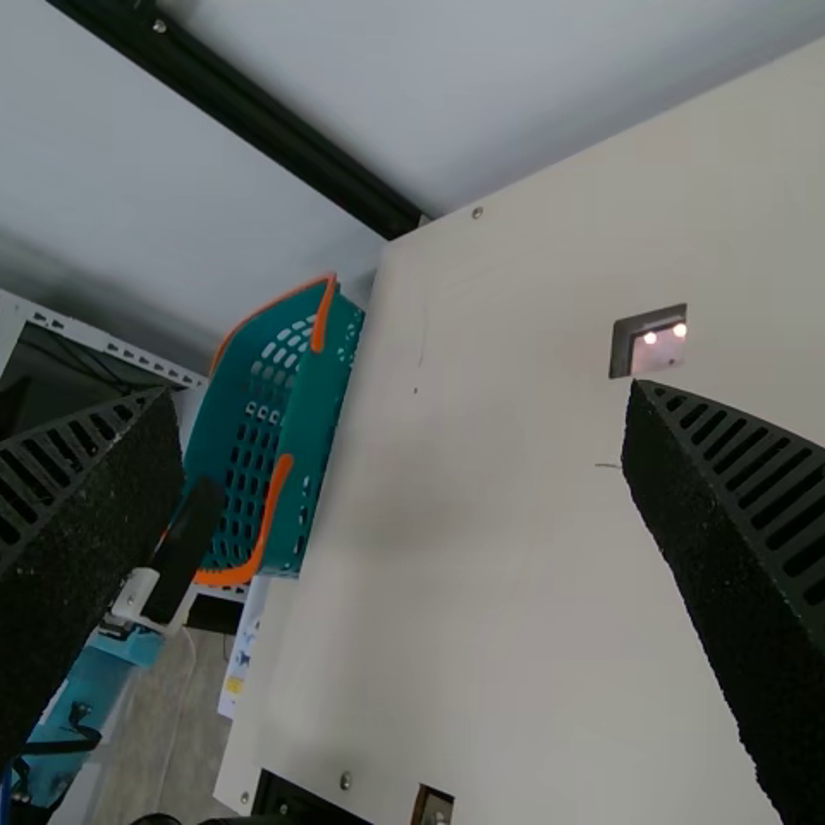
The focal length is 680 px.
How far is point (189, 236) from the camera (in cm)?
102.2
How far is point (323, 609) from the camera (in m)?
0.67
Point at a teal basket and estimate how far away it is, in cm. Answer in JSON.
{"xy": [265, 425], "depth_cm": 97.2}
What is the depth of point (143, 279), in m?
1.20
